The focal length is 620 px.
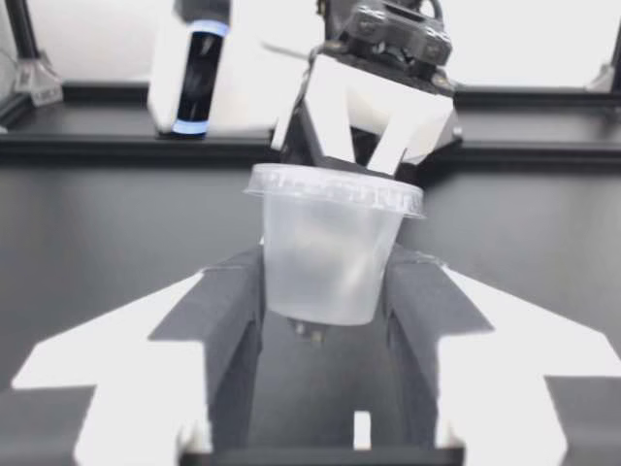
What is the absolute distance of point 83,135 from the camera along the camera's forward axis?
66.8 centimetres

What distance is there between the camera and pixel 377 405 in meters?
0.363

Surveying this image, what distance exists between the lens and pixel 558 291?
1.470ft

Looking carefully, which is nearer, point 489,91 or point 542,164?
point 542,164

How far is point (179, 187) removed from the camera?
1.959ft

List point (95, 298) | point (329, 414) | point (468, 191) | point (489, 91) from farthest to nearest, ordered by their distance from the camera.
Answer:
1. point (489, 91)
2. point (468, 191)
3. point (95, 298)
4. point (329, 414)

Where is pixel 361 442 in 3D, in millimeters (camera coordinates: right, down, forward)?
(17, 117, 339)

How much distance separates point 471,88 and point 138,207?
0.435m

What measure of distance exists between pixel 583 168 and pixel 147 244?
16.54 inches

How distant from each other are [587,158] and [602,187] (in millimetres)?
56

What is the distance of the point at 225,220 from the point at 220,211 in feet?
0.059

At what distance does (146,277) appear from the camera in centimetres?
47.4

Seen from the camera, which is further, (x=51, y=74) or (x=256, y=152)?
(x=51, y=74)

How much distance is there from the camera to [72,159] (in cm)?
65.5

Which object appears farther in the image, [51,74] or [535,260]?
[51,74]

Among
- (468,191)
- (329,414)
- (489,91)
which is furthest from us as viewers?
(489,91)

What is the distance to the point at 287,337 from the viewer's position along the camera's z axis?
1.355 feet

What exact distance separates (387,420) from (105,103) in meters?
0.611

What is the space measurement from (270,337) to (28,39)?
23.26 inches

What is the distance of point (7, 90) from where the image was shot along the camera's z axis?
0.785 meters

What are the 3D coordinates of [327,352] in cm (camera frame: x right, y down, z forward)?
(-0.1, 8.0, 40.0)

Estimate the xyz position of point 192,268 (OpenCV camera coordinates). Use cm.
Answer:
(-10.7, 3.0, 48.2)

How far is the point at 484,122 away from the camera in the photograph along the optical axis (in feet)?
2.349
